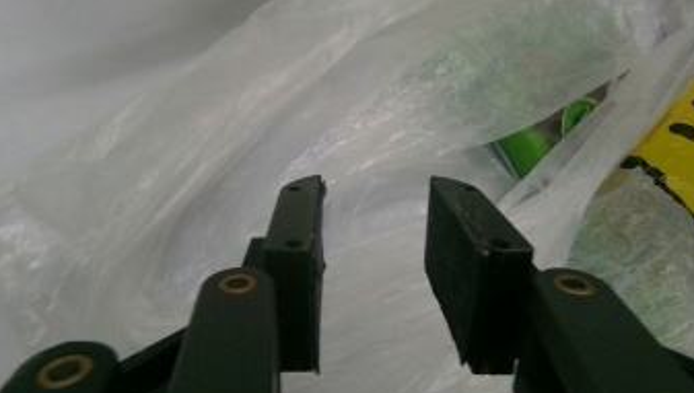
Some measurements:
The image puts the surface at (248,11) at a depth of 16.0 cm.
The image puts the surface at (480,243) at a depth of 7.8 cm.
The image puts the surface at (145,140) at a depth of 13.1 cm.
The image puts the surface at (200,266) at a depth of 11.3 cm.
The image puts the surface at (95,301) at a depth of 9.8 cm.
